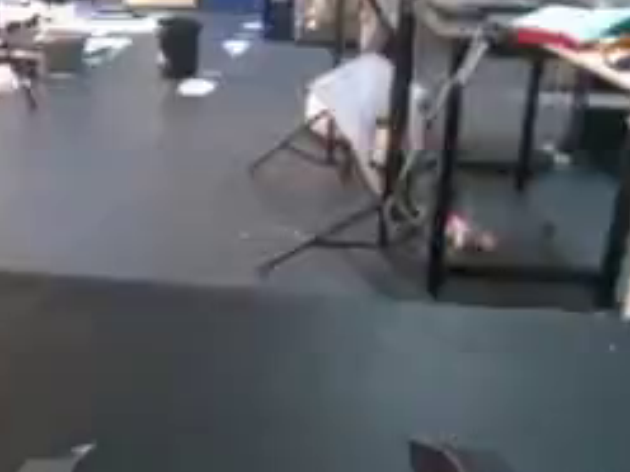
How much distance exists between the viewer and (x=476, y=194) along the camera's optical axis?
3.498m

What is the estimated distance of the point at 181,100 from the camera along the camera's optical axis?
4.864 metres

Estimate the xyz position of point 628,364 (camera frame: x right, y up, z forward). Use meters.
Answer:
(0.210, -0.087, 0.585)

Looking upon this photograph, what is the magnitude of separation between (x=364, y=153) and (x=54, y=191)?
51.16 inches

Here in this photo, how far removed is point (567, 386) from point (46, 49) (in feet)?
17.283

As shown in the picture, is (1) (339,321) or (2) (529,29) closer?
(1) (339,321)

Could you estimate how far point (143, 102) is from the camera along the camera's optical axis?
476.3 centimetres

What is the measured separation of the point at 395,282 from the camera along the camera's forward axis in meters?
2.713

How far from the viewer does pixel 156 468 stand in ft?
1.456

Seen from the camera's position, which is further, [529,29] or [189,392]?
[529,29]

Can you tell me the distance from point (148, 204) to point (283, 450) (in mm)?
2890

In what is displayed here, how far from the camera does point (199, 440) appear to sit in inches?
18.46

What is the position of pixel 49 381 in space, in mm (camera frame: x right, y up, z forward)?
(-171, -93, 514)

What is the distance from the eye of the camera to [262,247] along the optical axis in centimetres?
294.0

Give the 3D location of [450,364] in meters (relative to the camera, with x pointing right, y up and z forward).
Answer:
(0.089, -0.086, 0.569)

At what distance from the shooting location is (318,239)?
291.7 centimetres

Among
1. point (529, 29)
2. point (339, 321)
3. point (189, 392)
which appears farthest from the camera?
point (529, 29)

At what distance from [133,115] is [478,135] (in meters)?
1.843

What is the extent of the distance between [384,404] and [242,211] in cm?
273.9

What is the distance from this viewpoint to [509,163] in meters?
3.802

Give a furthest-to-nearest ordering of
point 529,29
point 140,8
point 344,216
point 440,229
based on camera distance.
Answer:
point 140,8
point 344,216
point 440,229
point 529,29

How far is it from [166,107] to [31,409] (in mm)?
4376

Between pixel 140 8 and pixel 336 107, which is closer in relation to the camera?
pixel 336 107
